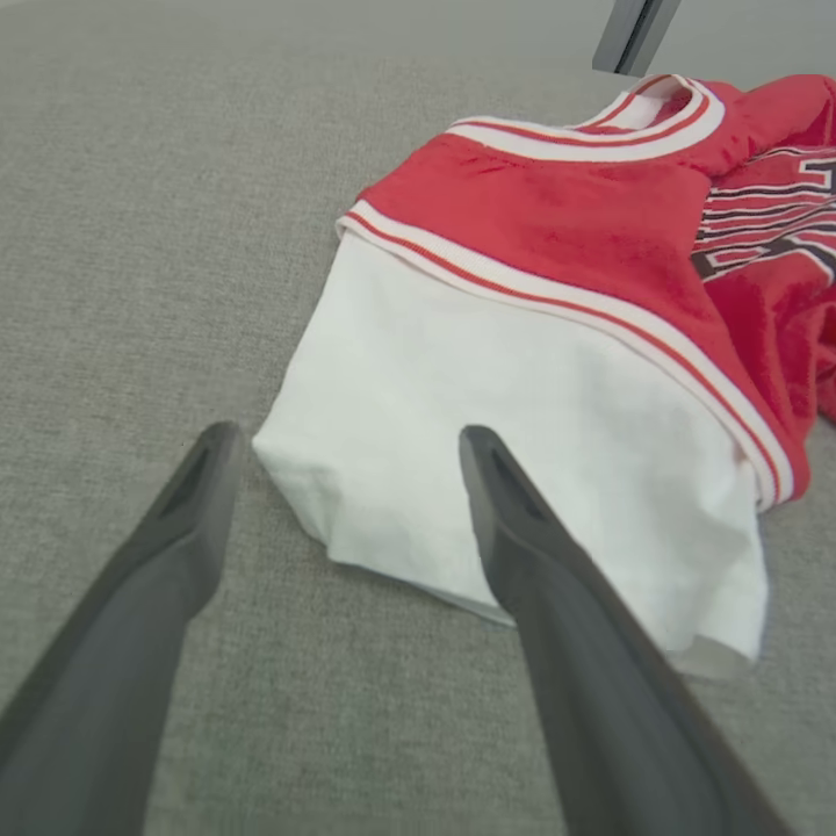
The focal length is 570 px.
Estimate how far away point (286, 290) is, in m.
0.19
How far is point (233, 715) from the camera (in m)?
0.12
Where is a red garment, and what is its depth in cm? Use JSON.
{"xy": [826, 265], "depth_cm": 17.3}
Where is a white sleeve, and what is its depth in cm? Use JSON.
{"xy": [423, 361], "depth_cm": 16.9}
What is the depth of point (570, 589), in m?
0.07
